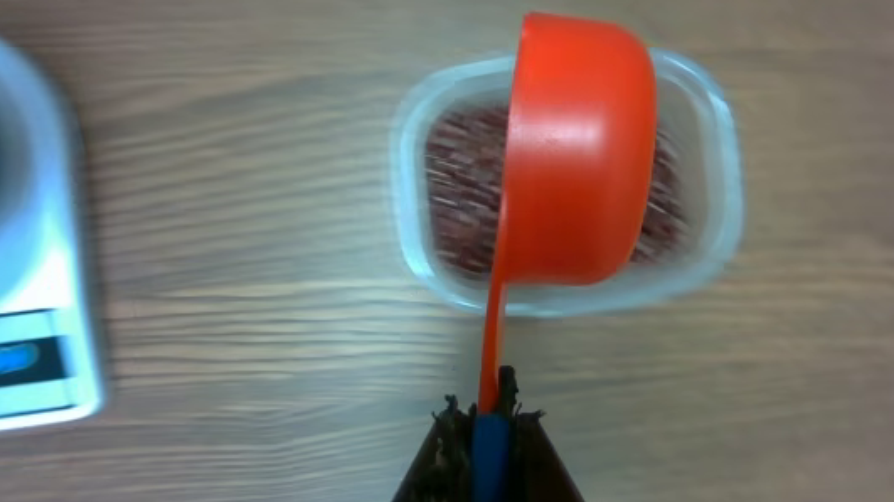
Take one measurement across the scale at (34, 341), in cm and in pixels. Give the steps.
Actual span ≈ 19.0 cm
Edge pixels: (37, 69), (37, 425)
Span in pixels = 425 - 69 = 356 px
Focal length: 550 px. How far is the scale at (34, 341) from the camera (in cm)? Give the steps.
Depth = focal length × actual span / span in pixels = 550 × 19.0 / 356 = 29.4 cm
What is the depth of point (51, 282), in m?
0.283
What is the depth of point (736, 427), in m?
0.331
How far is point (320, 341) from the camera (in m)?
0.314
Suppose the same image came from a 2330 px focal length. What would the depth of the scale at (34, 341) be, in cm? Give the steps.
Depth = focal length × actual span / span in pixels = 2330 × 19.0 / 356 = 124.4 cm
